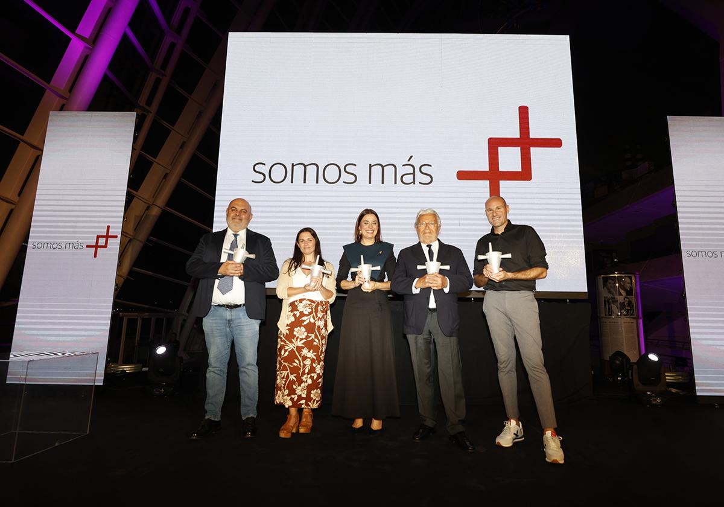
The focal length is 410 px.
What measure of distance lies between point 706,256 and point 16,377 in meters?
5.31

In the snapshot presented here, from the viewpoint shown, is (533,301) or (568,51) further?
(568,51)

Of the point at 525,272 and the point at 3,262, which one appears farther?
the point at 3,262

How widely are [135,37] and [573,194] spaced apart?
250 inches

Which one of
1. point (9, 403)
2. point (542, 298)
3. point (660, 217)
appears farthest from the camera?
point (660, 217)

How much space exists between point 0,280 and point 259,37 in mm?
4343

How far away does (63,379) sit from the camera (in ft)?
9.38

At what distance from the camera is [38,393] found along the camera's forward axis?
260 cm

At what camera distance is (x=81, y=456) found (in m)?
2.25

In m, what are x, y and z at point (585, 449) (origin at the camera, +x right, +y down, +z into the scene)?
(1.36, 1.19, 2.50)

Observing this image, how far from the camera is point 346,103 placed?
3971 millimetres

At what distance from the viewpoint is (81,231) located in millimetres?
3844

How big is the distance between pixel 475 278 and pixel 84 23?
19.2ft

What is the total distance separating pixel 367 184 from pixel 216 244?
4.95 ft

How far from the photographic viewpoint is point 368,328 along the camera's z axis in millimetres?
2824

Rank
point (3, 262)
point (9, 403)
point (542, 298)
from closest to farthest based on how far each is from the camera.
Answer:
point (9, 403)
point (542, 298)
point (3, 262)

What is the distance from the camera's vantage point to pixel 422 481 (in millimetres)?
1951

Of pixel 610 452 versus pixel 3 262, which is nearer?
pixel 610 452

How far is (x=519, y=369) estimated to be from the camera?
148 inches

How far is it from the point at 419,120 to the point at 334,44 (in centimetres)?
117

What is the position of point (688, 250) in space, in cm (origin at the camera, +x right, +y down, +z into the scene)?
(306, -3, 385)

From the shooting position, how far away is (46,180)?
392 centimetres

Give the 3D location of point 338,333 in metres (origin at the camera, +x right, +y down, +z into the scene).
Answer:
(-0.22, 0.74, 3.82)
